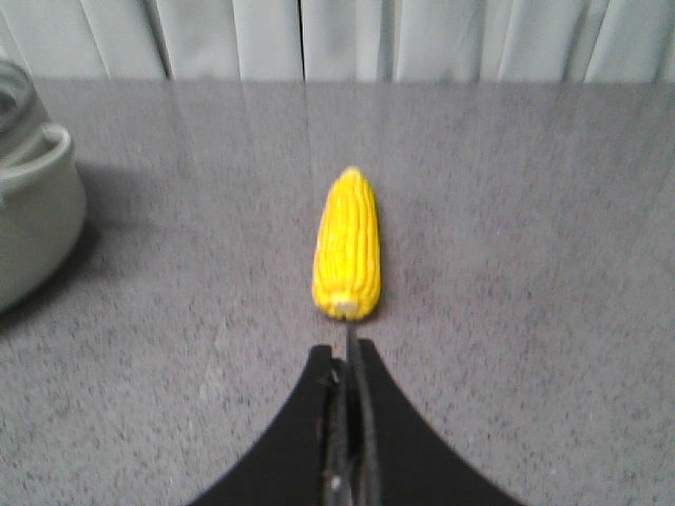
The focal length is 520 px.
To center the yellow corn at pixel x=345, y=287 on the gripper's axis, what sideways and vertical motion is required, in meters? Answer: Right 0.003 meters; down 0.090 meters.
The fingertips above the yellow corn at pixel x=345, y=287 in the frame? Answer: No.
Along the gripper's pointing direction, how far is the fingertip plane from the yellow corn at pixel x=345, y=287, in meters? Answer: Roughly 0.237 meters.
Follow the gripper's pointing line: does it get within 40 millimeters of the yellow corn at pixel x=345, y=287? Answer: no
